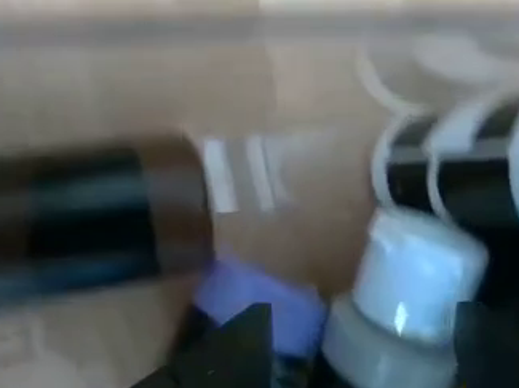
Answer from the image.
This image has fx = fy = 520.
(1) How far is it from the fingertips to the small black bottle at (382, 363), in metres? No need to be exact.
Solution: 0.01 m.
